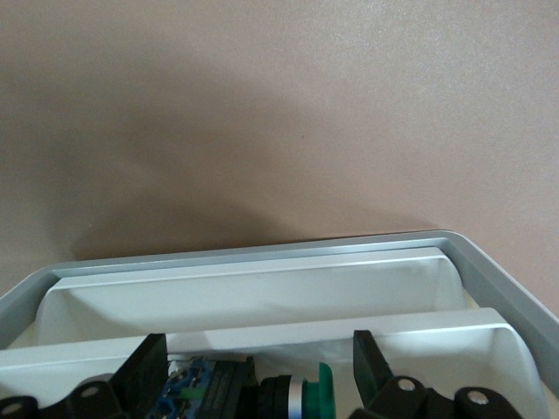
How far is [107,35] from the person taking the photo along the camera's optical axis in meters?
0.179

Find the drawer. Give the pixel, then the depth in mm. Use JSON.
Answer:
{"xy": [454, 328], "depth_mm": 144}

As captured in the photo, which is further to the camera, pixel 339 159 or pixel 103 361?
pixel 339 159

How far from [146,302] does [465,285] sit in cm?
19.1

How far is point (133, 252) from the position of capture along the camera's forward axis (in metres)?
0.236

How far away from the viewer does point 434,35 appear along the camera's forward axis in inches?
6.93

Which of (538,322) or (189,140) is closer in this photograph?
(538,322)

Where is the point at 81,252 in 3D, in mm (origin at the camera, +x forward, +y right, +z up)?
(237, -141, -28)

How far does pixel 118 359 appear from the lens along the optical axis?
0.481 feet

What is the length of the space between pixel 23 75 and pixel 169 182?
97mm

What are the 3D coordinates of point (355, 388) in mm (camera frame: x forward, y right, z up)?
(156, 34, -81)

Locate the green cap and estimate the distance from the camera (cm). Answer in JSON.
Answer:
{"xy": [326, 389], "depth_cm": 13.5}

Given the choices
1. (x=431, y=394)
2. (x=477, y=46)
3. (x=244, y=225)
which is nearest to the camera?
(x=431, y=394)

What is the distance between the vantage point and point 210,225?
226 millimetres

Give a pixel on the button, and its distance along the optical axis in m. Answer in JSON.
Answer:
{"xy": [261, 392], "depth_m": 0.135}

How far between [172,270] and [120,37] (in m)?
0.135

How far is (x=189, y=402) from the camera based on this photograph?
0.429 feet

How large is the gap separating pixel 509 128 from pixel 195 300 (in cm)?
21.5

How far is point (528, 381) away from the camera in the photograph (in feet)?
0.443

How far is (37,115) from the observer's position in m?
0.197
